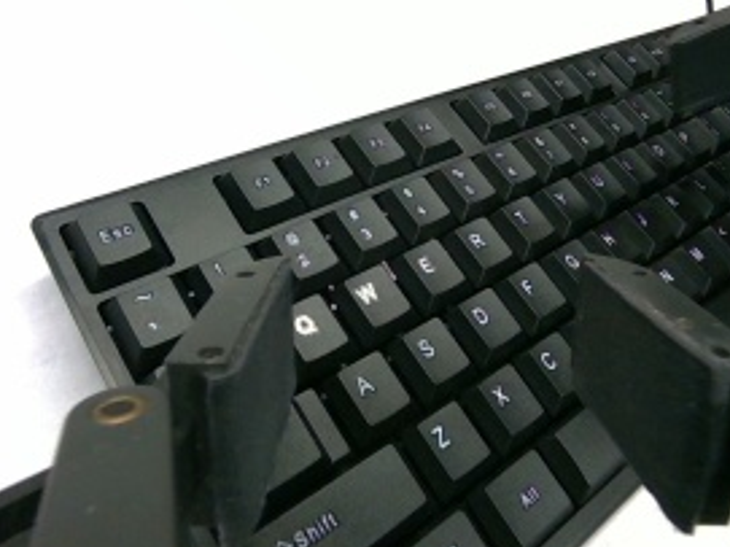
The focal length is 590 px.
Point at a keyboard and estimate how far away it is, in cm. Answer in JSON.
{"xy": [437, 208], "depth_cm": 16.3}
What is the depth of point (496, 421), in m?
0.137
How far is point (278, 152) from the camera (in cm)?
16.1
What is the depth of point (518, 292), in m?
0.157
